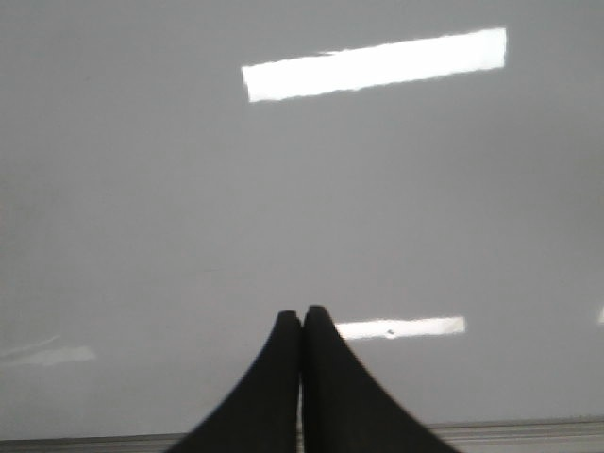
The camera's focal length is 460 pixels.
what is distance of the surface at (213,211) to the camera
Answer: I'd say 287 mm.
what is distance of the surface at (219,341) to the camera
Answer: I'd say 268 mm.
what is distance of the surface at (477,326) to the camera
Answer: I'd say 254 mm.
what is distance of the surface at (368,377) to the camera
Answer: I'd say 83 mm.
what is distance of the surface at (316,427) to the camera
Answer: I'd say 74 mm.
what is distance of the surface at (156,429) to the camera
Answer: I'd say 260 mm.
